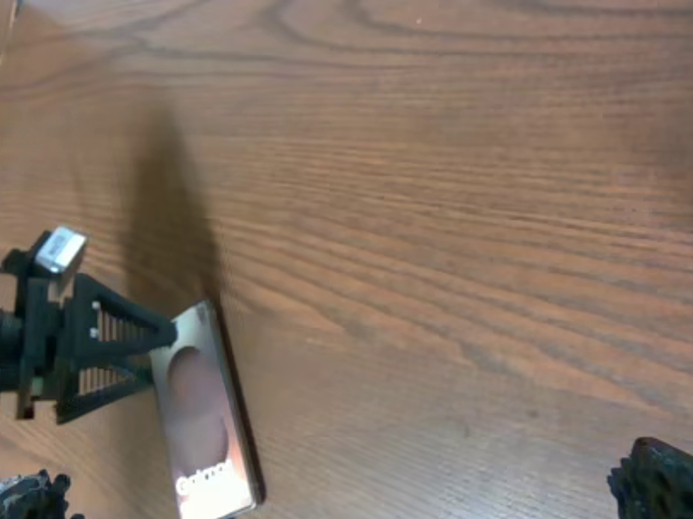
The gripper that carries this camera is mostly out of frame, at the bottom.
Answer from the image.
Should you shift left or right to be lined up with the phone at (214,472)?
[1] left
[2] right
1
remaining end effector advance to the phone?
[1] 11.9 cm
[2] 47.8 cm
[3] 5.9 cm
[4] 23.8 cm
4
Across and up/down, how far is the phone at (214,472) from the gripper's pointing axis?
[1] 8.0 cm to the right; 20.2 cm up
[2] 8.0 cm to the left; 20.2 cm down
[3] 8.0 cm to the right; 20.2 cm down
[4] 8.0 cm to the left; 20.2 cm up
2
